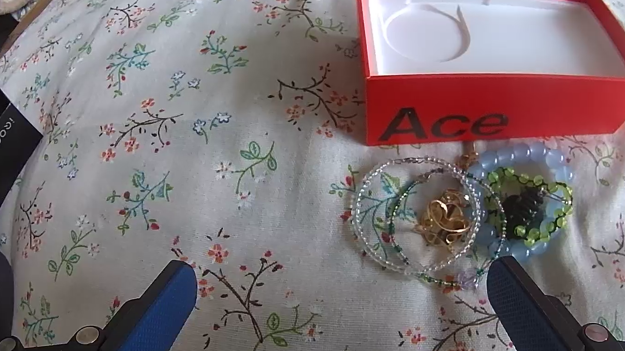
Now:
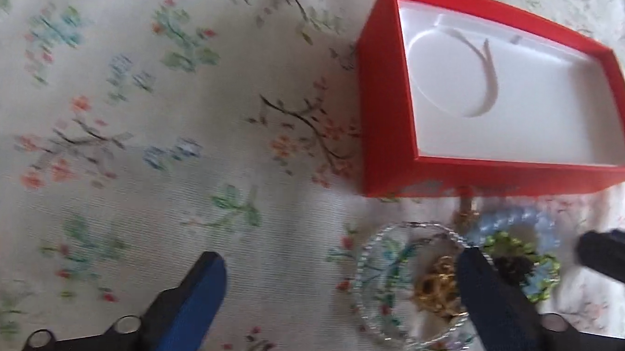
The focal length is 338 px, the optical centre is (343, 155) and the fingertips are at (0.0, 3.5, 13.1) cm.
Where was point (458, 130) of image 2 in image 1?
[426, 67]
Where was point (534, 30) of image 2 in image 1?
out of view
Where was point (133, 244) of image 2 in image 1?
[179, 186]
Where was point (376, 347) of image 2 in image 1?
[378, 272]
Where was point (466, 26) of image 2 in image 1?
out of view
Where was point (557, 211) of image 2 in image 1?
[570, 148]
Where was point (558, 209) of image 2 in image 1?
[571, 146]
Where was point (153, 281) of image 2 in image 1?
[190, 212]
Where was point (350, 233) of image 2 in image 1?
[353, 173]
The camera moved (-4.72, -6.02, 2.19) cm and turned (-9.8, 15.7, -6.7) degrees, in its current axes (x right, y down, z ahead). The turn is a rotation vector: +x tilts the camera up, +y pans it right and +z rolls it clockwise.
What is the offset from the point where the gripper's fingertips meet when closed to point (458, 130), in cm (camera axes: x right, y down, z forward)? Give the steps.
Match in image 1: (426, 67)
Lens distortion: small
Without the rotation = (426, 67) rotated by (9.8, -15.7, 6.7) degrees = (347, 11)
Parallax in y = 11 - 130 = -119 px
Pixels from centre = 11 - 155 = -144 px
Depth = (focal length * move down - pixels from centre * move ahead) / parallax = (338 * (-6.02) - (-144) * 2.19) / (-119) = (-2034.76 - (-315.36)) / (-119) = -1719.4 / (-119) = 14.4 cm
Right of the camera ≈ 5.1 cm
Down from the camera ≈ -1.2 cm
Offset = (right, down, depth) - fingertips = (5.1, -1.2, 14.4) - (0.0, 3.5, 13.1) = (5.1, -4.7, 1.3) cm
Between the fingers? no
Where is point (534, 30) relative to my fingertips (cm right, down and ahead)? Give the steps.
Match in image 1: out of view, so can't triangulate
Depth by eye ≈ 17.1 cm
Right of the camera ≈ 11.7 cm
Down from the camera ≈ -7.7 cm
Offset = (right, down, depth) - fingertips = (11.7, -7.7, 17.1) - (0.0, 3.5, 13.1) = (11.7, -11.2, 4.0) cm
Between the fingers? no
